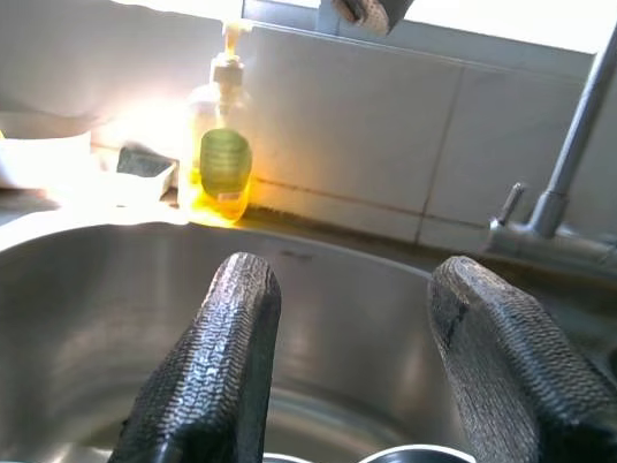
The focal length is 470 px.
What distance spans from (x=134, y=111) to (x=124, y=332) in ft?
0.794

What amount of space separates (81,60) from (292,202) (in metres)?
0.280

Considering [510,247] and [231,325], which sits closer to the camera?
[231,325]

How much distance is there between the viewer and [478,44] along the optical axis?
492mm

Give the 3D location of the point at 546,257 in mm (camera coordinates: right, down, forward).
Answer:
(194, 21, 377)

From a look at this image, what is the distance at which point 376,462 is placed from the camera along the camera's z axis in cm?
37.7

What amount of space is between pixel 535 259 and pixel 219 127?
30.4cm

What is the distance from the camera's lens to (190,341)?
6.7 centimetres

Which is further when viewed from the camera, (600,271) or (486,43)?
(486,43)

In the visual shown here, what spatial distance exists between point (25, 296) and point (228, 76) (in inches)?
10.01

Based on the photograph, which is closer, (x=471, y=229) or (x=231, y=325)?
(x=231, y=325)

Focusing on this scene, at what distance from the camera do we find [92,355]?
432mm

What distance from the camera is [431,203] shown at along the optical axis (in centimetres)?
49.5

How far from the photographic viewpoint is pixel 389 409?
454 mm

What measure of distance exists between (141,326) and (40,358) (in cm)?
9.0

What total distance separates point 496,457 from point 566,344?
0.020 meters

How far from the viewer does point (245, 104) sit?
1.489 ft

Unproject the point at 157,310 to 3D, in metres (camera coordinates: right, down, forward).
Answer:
(-0.150, 0.078, 0.464)

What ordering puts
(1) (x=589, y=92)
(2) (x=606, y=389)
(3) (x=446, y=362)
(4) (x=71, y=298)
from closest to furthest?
(2) (x=606, y=389) → (3) (x=446, y=362) → (1) (x=589, y=92) → (4) (x=71, y=298)

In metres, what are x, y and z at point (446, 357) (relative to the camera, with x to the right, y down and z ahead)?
(0.027, 0.025, 0.093)

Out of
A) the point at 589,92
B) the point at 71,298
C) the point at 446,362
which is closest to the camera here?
the point at 446,362

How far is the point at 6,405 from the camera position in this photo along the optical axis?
36.9 cm

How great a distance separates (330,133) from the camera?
0.490 metres
